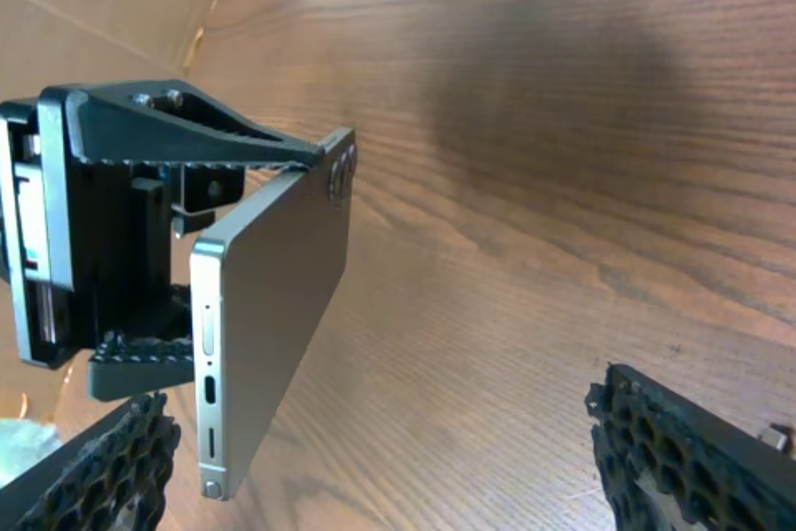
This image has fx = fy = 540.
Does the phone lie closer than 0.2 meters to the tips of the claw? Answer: Yes.
